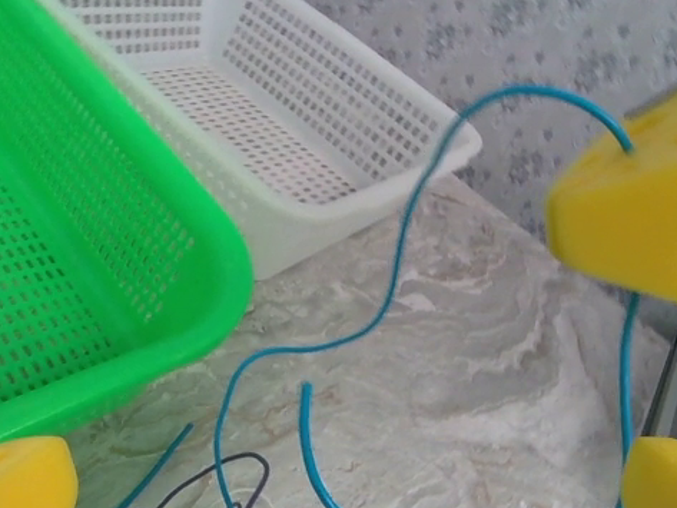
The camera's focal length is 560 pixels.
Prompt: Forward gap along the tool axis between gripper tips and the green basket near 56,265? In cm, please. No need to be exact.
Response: 24 cm.

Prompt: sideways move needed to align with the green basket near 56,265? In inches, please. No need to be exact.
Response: 7 in to the left.

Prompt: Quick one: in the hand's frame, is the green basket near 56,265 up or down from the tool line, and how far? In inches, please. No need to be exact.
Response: 3 in down.

